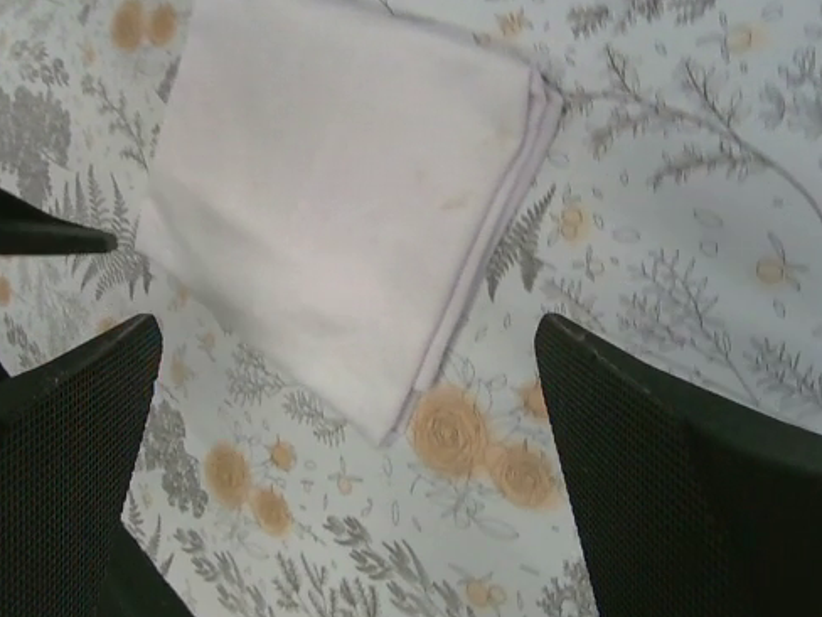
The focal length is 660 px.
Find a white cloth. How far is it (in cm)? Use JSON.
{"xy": [349, 155], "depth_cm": 34.8}
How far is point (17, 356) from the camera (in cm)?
59.2
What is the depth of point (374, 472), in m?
0.359
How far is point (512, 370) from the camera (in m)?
0.310
